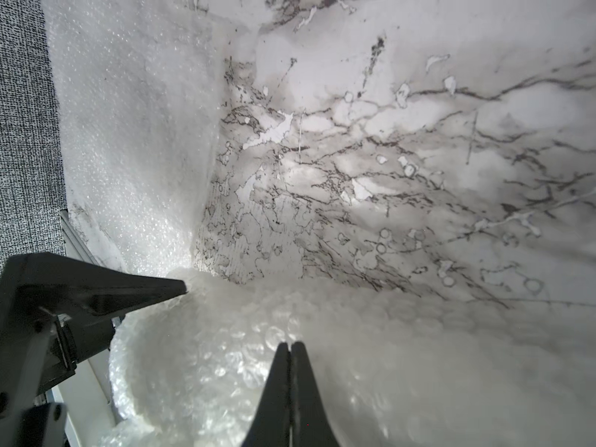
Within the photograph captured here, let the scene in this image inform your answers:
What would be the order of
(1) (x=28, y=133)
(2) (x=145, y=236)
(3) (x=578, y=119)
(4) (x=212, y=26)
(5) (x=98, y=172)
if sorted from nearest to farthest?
(3) (x=578, y=119), (4) (x=212, y=26), (2) (x=145, y=236), (5) (x=98, y=172), (1) (x=28, y=133)

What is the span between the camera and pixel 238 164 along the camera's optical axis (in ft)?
0.618

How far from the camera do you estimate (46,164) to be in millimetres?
498

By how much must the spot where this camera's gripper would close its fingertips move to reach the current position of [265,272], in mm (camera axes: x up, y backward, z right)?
(14, -95, -23)

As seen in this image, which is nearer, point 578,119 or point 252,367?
point 578,119

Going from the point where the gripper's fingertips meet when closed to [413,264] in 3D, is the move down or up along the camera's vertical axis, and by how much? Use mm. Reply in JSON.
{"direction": "up", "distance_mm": 29}

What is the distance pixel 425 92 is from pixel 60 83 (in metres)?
0.540

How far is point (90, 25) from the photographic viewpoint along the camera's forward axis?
295 mm

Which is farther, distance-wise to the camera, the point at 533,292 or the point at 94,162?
the point at 94,162

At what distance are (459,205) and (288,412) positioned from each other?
10.3cm

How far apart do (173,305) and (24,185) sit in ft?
1.905

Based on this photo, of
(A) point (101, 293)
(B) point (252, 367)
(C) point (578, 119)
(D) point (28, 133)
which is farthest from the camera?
(D) point (28, 133)

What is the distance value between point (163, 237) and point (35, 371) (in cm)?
16.3

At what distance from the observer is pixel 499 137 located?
0.332 feet

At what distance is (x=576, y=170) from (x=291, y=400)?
0.396 feet

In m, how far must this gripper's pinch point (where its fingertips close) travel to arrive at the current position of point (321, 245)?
0.073

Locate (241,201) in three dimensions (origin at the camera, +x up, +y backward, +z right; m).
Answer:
(0.016, -0.194, -0.045)

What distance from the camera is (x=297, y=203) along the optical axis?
0.536 ft

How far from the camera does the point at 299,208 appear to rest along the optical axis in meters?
0.163

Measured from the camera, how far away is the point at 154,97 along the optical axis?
0.240 meters

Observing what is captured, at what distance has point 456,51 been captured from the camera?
104 millimetres

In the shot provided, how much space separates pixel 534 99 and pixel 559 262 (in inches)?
2.28

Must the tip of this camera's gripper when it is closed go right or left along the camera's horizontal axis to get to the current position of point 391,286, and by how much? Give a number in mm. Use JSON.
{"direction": "right", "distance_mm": 52}

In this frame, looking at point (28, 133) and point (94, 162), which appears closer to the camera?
point (94, 162)

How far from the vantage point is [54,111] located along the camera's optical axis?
18.77 inches

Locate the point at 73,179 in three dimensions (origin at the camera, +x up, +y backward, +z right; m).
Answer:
(0.074, -0.439, -0.407)

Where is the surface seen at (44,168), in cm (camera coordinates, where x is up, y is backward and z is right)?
(10.6, -49.7, -52.2)
